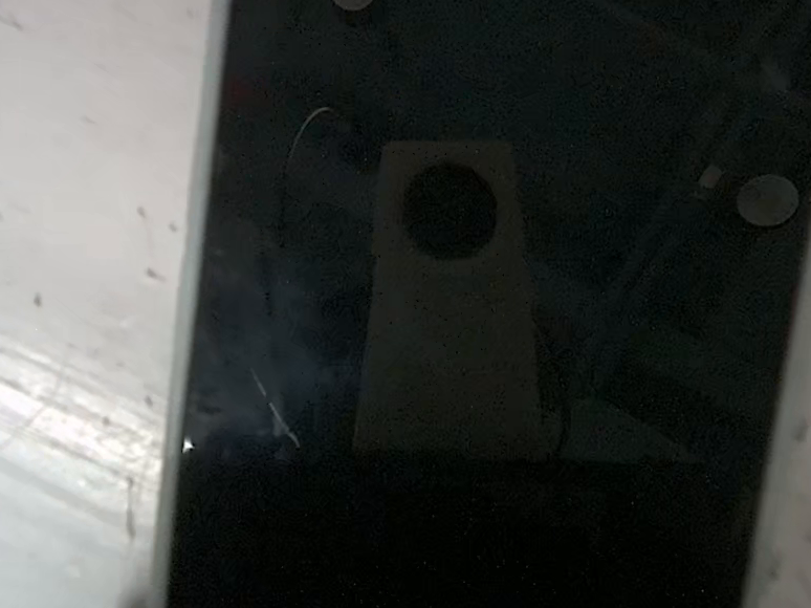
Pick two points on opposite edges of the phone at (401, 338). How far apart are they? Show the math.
Actual size ≈ 7.4 cm
Edge pixels: (180, 312), (784, 385)
Apparent size = √((784 − 180)² + (385 − 312)²) = 608 px
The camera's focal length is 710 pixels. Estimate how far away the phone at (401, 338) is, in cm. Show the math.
Depth = focal length × actual size ÷ apparent size = 710 × 7.4 ÷ 608 = 8.6 cm
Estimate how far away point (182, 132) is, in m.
0.093
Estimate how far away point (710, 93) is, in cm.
8.2
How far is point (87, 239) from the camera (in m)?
0.094
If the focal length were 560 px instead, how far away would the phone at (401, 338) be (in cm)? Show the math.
Depth = focal length × actual size ÷ apparent size = 560 × 7.4 ÷ 608 = 6.8 cm
